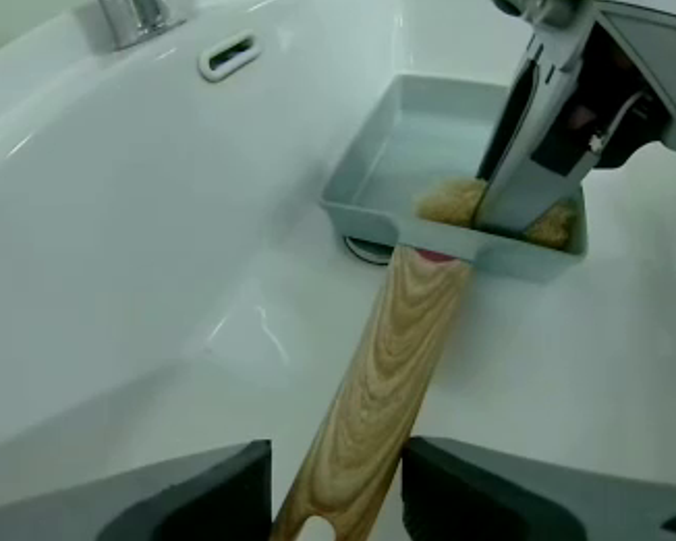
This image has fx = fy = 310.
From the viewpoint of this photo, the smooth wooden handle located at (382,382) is eleven centimetres away.
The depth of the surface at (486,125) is twenty-eight centimetres.
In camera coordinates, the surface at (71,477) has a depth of eleven centimetres.
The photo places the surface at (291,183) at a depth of twenty-two centimetres.
